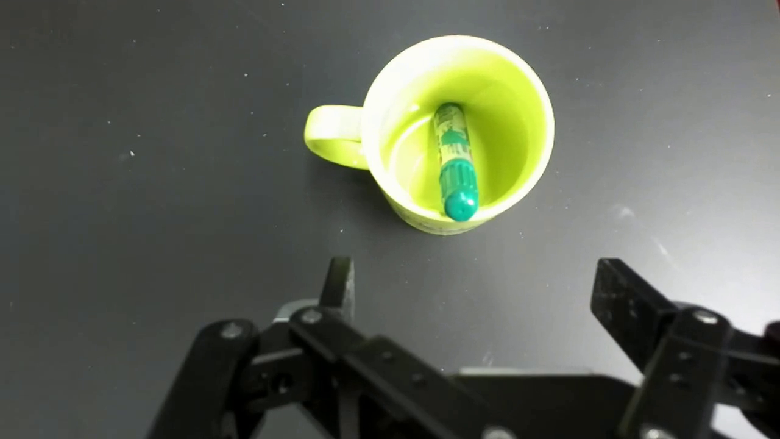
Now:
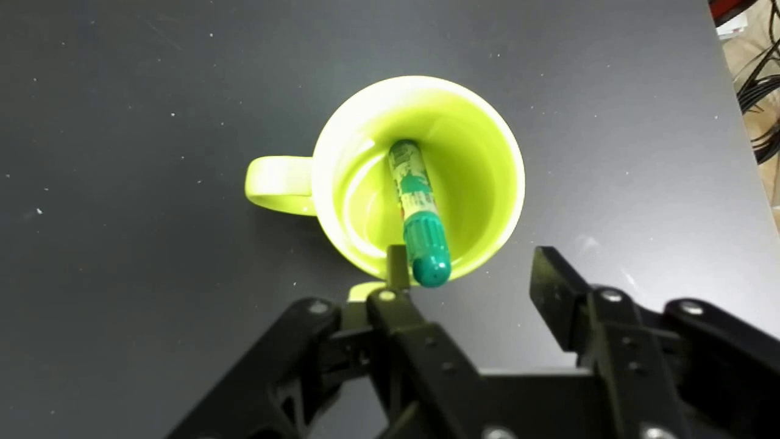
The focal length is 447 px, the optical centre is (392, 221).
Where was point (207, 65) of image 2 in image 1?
[278, 31]
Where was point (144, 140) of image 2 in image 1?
[221, 96]
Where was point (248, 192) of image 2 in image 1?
[307, 137]
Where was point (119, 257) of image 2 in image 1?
[194, 196]
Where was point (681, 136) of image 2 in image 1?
[730, 113]
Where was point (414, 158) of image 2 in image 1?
[456, 118]
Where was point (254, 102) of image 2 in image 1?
[317, 65]
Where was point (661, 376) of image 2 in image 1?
on the gripper
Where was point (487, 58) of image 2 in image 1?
[536, 31]
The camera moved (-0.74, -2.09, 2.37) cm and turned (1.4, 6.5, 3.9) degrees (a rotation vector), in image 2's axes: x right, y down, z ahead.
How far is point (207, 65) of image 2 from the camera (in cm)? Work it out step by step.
In image 1: (278, 31)
Lens distortion: small
Without the rotation = (278, 31) rotated by (-1.4, -6.5, -3.9) degrees = (211, 47)
Parallax in y = 47 − 65 = -18 px
Pixels from centre = 47 − 221 = -174 px
Depth = (focal length × move down − pixels from centre × move ahead) ÷ parallax = (447 × (-2.09) − (-174) × 2.37) ÷ (-18) = (-934.23 − (-412.38)) ÷ (-18) = -521.85 ÷ (-18) = 29.0 cm
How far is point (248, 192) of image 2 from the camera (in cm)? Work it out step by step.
In image 1: (307, 137)
Lens distortion: small
Without the rotation = (307, 137) rotated by (-1.4, -6.5, -3.9) degrees = (248, 154)
Parallax in y = 154 − 192 = -38 px
Pixels from centre = 154 − 221 = -67 px
Depth = (focal length × move down − pixels from centre × move ahead) ÷ parallax = (447 × (-2.09) − (-67) × 2.37) ÷ (-38) = (-934.23 − (-158.79)) ÷ (-38) = -775.44 ÷ (-38) = 20.4 cm
